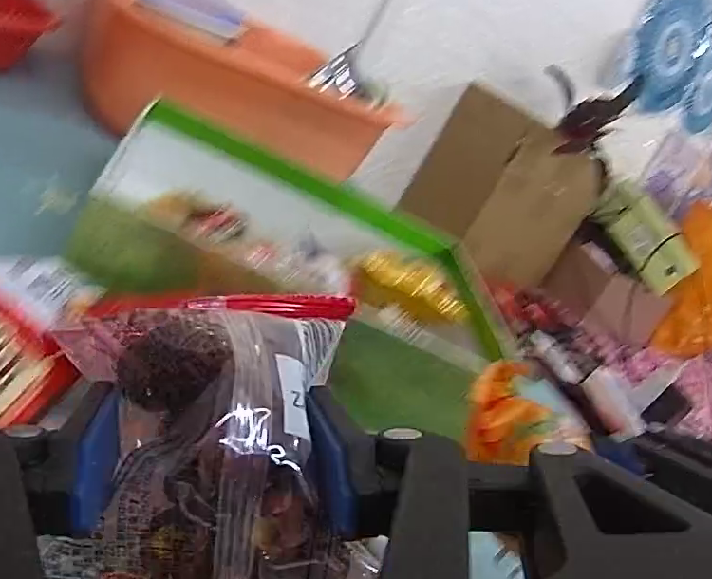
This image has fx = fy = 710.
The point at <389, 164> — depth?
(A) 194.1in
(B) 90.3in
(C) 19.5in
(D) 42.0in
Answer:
(D)
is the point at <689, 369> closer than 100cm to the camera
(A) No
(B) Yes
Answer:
(A)
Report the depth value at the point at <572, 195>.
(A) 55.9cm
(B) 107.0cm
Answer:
(B)
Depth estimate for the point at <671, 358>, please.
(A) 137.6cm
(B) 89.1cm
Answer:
(A)
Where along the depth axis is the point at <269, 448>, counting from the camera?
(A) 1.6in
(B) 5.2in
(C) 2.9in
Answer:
(B)
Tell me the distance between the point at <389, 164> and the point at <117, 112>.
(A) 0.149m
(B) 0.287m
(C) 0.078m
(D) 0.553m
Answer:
(D)
